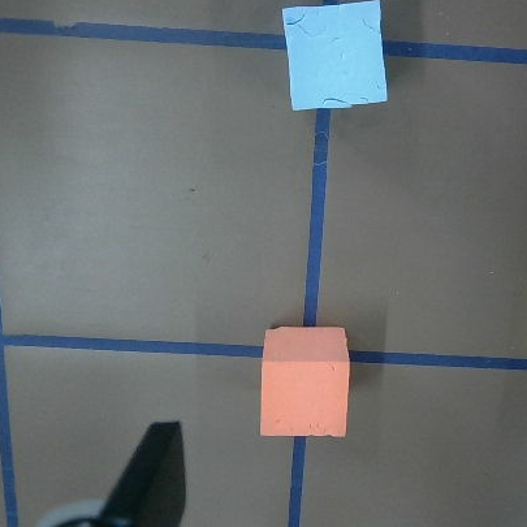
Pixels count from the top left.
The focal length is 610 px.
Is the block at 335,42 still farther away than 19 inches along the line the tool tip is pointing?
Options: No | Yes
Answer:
No
